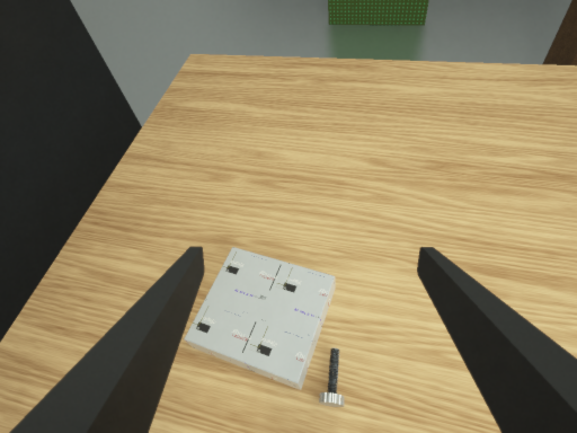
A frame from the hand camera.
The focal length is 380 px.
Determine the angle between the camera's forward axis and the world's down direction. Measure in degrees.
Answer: 36
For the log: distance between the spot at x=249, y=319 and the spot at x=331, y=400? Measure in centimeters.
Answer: 9
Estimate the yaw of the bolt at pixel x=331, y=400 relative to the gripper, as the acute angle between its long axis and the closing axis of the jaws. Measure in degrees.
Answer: 82
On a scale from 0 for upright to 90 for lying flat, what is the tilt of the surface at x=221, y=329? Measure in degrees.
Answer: 90
